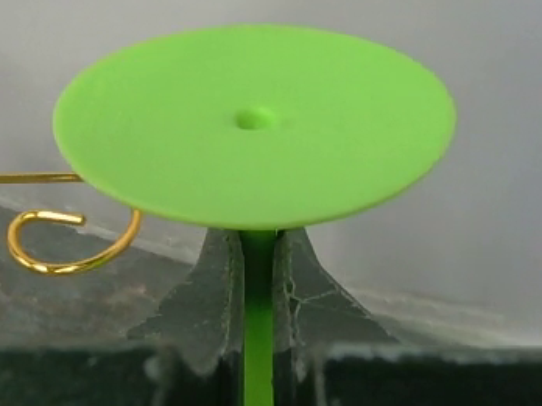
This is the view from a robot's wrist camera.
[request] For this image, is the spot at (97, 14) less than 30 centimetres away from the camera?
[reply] no
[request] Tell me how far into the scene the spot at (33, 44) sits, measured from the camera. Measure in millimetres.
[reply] I'd estimate 478 millimetres.
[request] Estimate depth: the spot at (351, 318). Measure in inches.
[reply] 3.4 inches or so.
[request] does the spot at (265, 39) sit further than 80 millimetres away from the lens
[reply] yes
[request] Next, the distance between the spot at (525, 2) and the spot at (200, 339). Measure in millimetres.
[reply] Straight line: 307 millimetres.
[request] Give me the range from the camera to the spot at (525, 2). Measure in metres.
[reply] It's roughly 0.317 metres from the lens.
